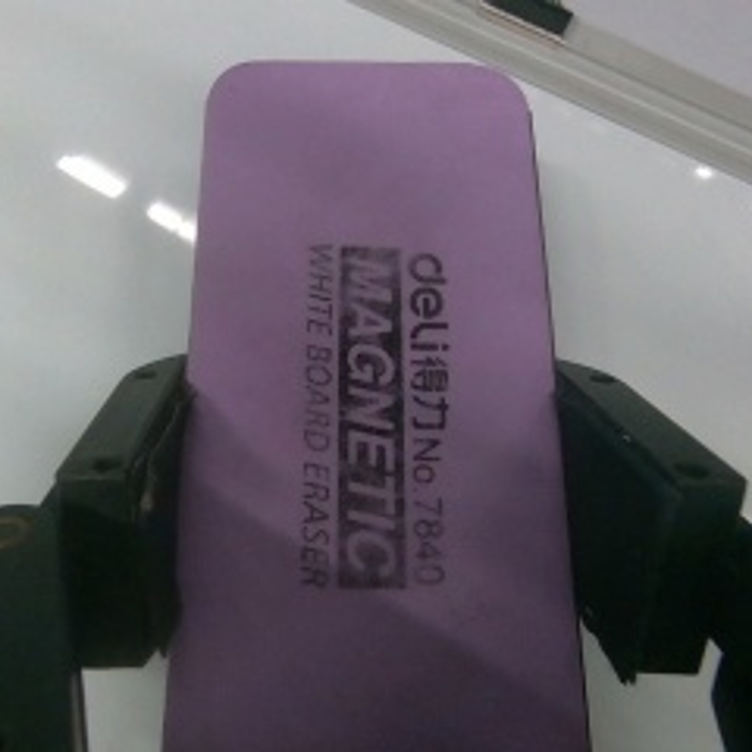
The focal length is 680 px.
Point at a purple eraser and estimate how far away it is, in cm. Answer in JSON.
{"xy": [377, 634], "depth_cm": 7.3}
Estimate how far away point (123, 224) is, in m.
0.13
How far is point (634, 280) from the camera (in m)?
0.13
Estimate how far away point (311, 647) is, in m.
0.07
